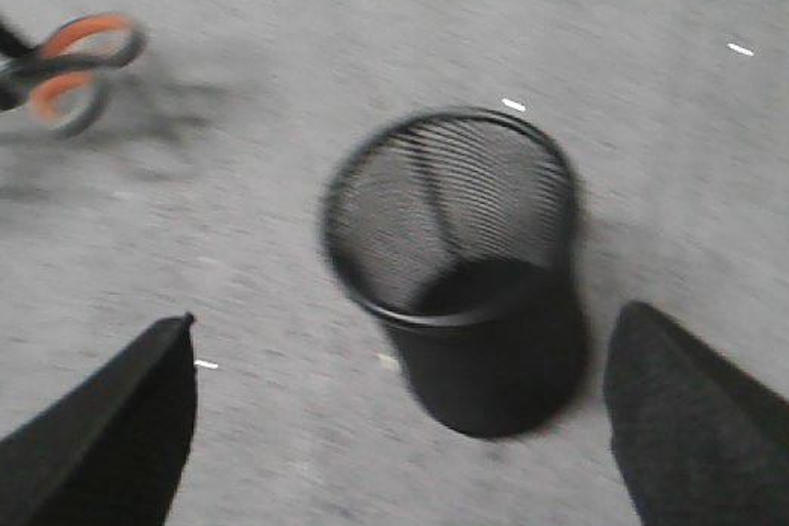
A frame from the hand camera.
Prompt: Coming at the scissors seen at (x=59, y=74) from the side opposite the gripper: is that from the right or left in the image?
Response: left

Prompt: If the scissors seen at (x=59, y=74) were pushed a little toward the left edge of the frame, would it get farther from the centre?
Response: yes

